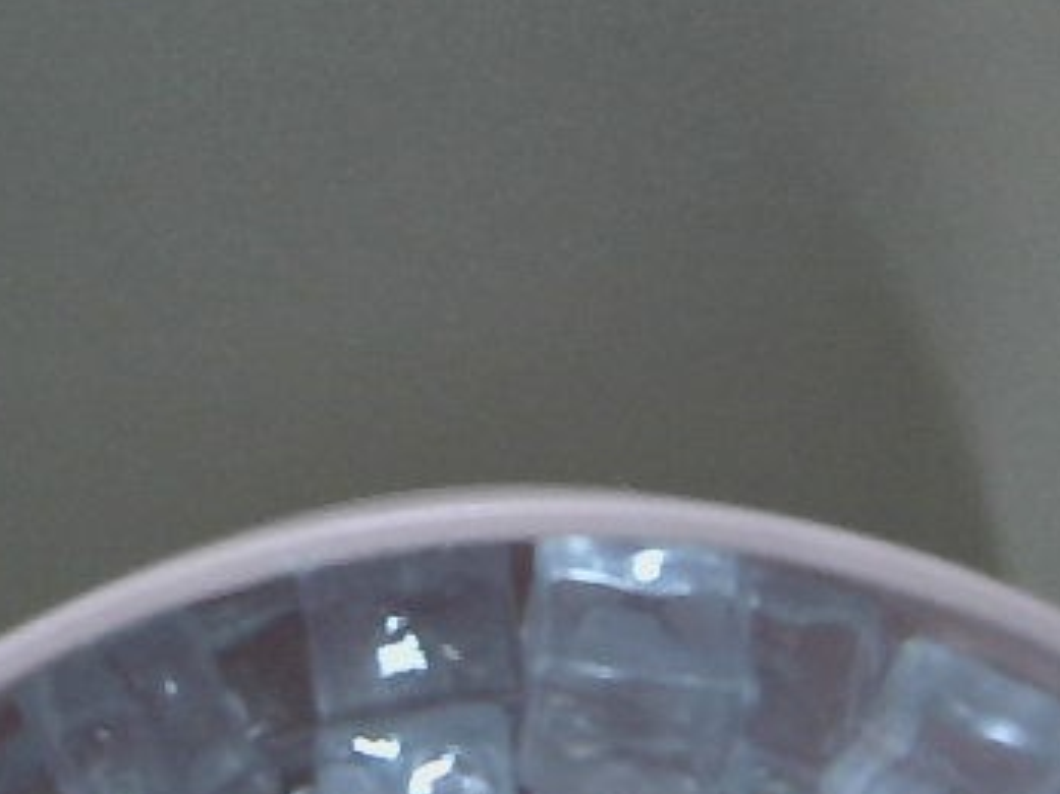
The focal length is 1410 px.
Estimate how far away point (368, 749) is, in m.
0.153
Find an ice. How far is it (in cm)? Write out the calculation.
Position in the image: (407, 630)
Edge pixels: (310, 643), (516, 618)
Span in pixels = √((516 − 310)² + (643 − 618)²) = 208 px
True span ≈ 2.2 cm
Depth = focal length × true span / span in pixels = 1410 × 2.2 / 208 = 14.9 cm
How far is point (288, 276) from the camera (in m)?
0.219
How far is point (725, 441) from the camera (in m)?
0.220
